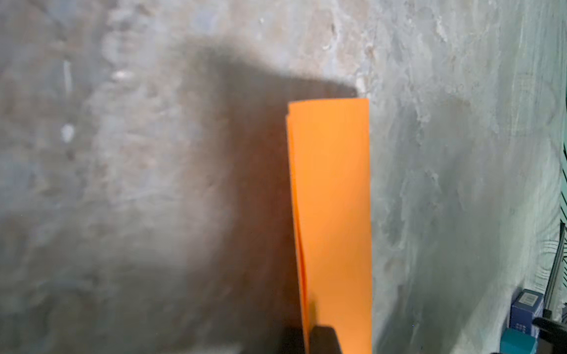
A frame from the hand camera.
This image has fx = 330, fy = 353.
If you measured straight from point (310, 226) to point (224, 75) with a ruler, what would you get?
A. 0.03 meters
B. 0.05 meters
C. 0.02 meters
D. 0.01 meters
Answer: B
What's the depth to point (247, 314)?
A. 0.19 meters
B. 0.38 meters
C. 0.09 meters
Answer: C
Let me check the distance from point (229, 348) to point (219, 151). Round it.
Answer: 0.05 meters
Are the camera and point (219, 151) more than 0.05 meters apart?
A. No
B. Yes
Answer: B
